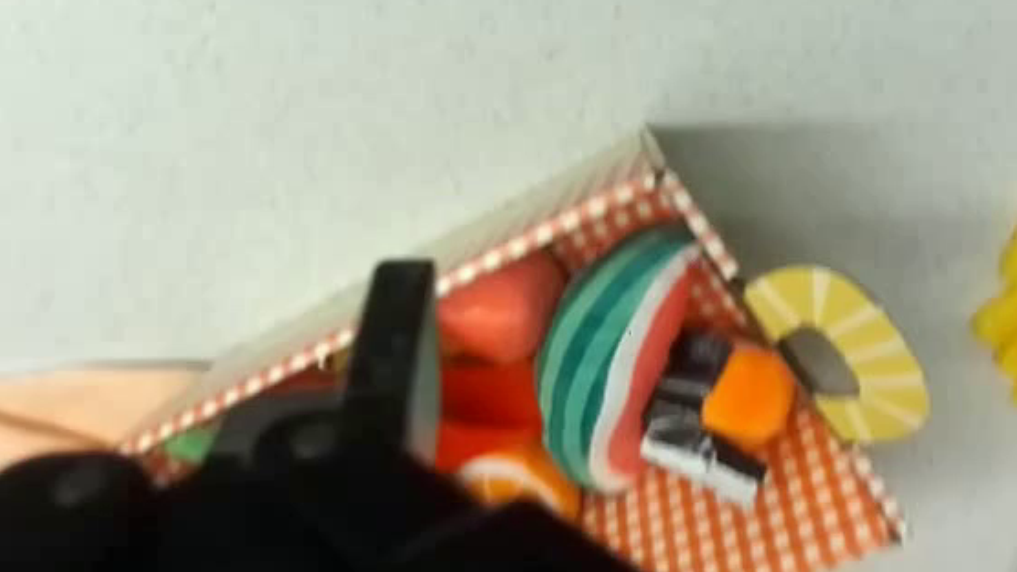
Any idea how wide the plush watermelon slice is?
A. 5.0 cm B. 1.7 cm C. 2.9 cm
A

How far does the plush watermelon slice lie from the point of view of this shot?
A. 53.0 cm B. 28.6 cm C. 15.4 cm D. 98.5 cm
A

